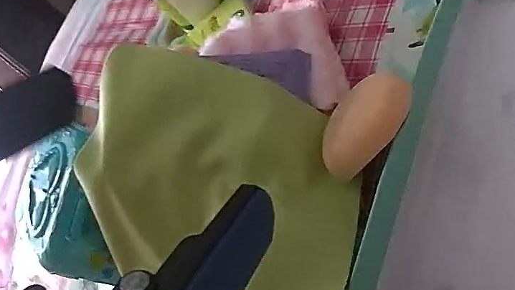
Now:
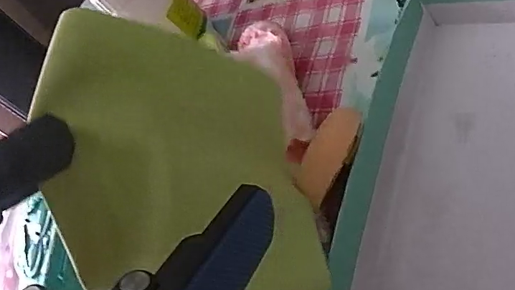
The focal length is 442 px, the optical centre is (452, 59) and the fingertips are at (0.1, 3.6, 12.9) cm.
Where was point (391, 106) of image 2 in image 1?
[434, 80]
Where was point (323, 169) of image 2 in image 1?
[360, 136]
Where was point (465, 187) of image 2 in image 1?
[506, 163]
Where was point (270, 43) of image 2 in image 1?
[307, 7]
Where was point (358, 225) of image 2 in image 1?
[395, 196]
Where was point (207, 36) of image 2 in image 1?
out of view
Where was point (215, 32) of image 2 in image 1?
out of view
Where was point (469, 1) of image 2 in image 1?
out of view
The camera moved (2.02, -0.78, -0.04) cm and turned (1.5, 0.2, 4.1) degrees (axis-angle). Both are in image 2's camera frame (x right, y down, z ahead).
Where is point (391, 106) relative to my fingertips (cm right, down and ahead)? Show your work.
Same point in image 1: (434, 80)
Lens distortion: small
With the camera's turn undone = (434, 80) rotated by (-1.5, -0.2, -4.1) degrees = (434, 93)
Disparity in x = 434 - 391 = 43 px
Pixels from centre = 434 - 452 = -18 px
Depth = (focal length · move right - pixels from centre · move ahead) / disparity = (442 · 2.02 - (-18) · (-0.04)) / 43 = (892.84 - 0.72) / 43 = 892.12 / 43 = 20.7 cm
Right of the camera = (x - centre x) · depth / focal length = (391 - 452) · 20.7 / 442 = -2.9 cm
Down from the camera = (y - centre y) · depth / focal length = (106 - 59) · 20.7 / 442 = 2.2 cm
From the fingertips = (right, down, depth) - fingertips = (-2.9, 2.2, 20.7) - (0.1, 3.6, 12.9) = (-3.0, -1.4, 7.8) cm
Between the fingers? no
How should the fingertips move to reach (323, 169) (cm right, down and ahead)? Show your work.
Same point in image 1: (360, 136)
Lens distortion: too large to triangulate
Depth by eye ≈ 17.0 cm
Right of the camera ≈ -5.2 cm
Down from the camera ≈ 4.4 cm
From the fingertips = (right, down, depth) - fingertips = (-5.2, 4.4, 17.0) - (0.1, 3.6, 12.9) = (-5.3, 0.8, 4.1) cm
Between the fingers? no
